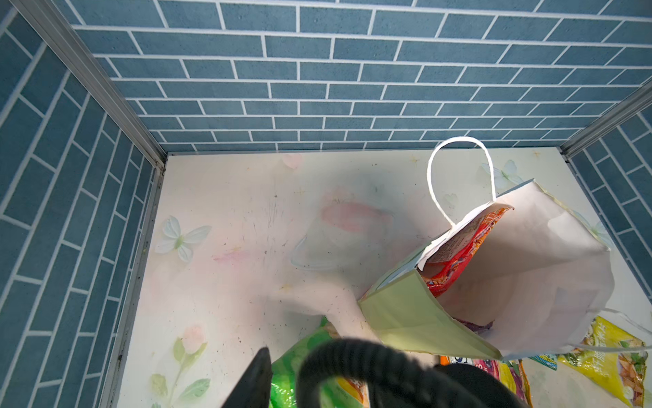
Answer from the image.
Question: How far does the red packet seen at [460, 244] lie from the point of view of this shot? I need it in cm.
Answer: In camera coordinates, the red packet seen at [460, 244] has a depth of 34.1 cm.

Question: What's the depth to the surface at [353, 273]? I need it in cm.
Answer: The estimated depth of the surface at [353, 273] from the camera is 49.3 cm.

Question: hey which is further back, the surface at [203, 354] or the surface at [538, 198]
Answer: Looking at the surface at [203, 354] and the surface at [538, 198], the one further back is the surface at [203, 354].

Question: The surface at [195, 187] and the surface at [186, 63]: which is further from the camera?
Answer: Between the surface at [195, 187] and the surface at [186, 63], the greater distance from the camera belongs to the surface at [195, 187].

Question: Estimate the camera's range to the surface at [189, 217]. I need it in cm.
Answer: The range from the camera to the surface at [189, 217] is 51.7 cm.

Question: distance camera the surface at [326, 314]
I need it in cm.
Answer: The z-distance from the camera to the surface at [326, 314] is 45.0 cm.

